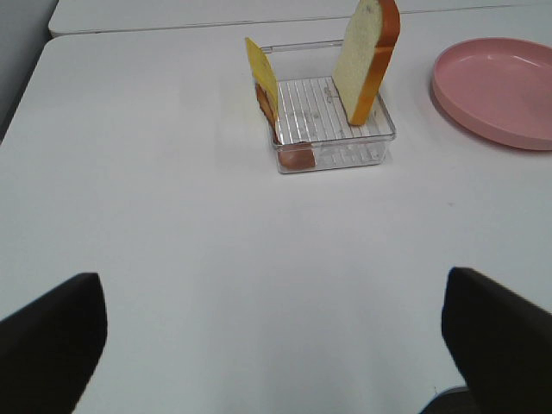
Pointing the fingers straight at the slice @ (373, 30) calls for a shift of 4.4 inches to the right and 2.6 inches up.
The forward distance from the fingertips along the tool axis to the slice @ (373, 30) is 15.5 inches.
